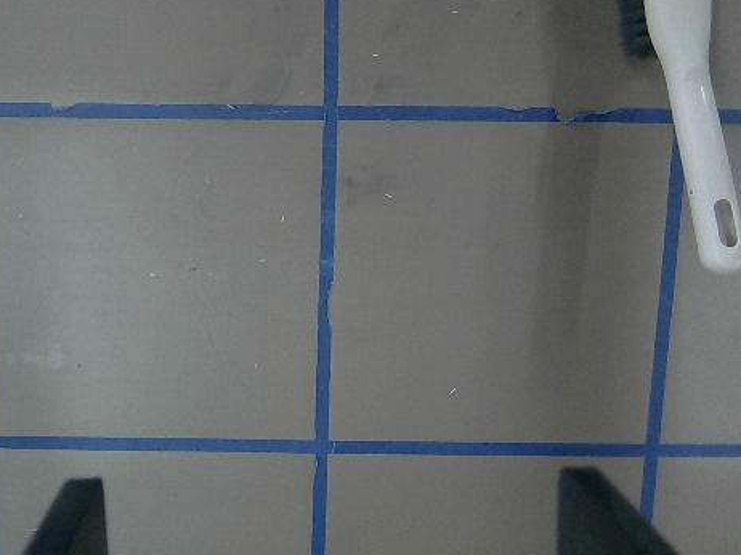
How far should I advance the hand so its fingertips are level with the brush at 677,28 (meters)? approx. 0.299 meters
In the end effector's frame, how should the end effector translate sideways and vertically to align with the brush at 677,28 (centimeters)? 22.7 centimeters right; 14.3 centimeters up
